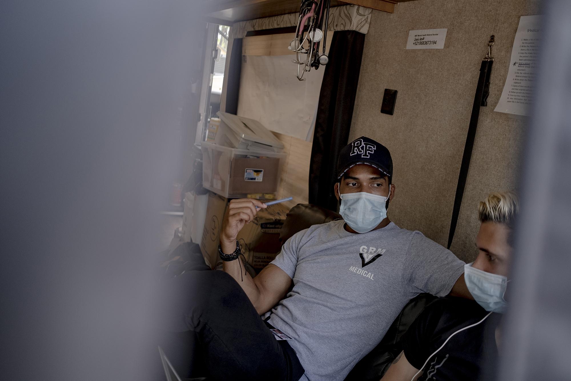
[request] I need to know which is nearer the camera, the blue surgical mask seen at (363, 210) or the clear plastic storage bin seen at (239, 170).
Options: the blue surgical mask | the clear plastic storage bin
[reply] the blue surgical mask
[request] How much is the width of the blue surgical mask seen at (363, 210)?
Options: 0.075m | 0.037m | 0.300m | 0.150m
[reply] 0.150m
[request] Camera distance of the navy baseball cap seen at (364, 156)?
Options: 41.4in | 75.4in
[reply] 75.4in
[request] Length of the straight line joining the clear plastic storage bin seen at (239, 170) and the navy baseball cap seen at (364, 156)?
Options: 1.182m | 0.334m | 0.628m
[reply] 1.182m
